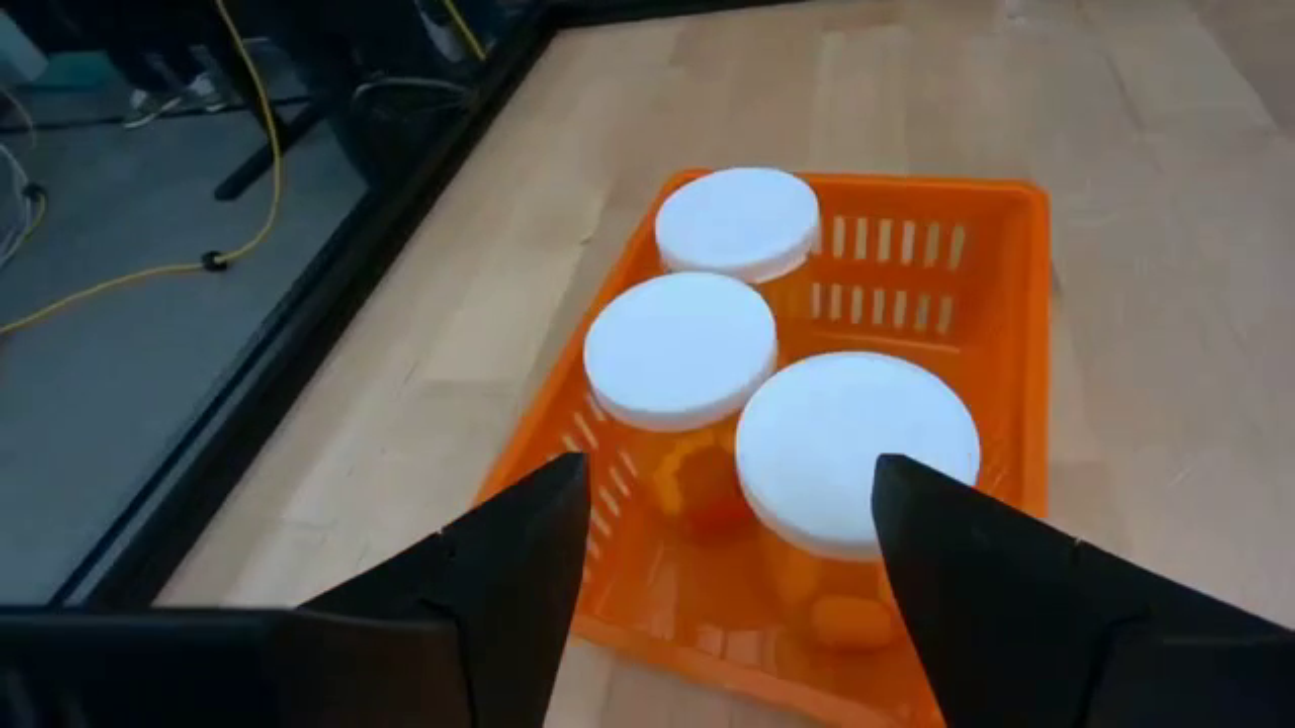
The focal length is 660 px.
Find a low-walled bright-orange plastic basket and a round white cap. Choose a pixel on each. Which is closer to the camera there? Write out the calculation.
Low-walled bright-orange plastic basket: pixel (927, 263), depth ≈ 20.5 cm
Round white cap: pixel (680, 342), depth ≈ 16.0 cm
Depths: 16.0 < 20.5
Answer: round white cap
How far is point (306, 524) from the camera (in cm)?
22.0
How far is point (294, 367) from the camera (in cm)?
26.5
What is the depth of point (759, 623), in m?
0.170
